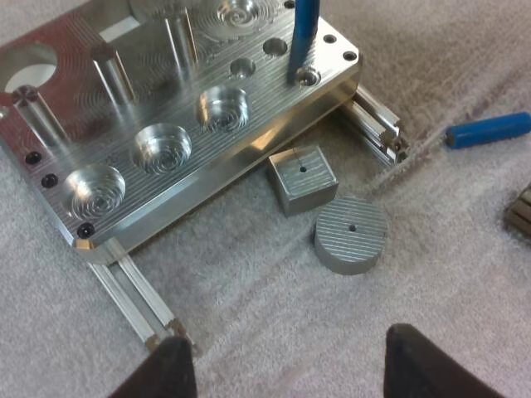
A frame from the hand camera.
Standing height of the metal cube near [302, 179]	1.2 inches.
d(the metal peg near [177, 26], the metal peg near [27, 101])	4.2 inches.
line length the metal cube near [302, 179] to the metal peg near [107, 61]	5.9 inches.
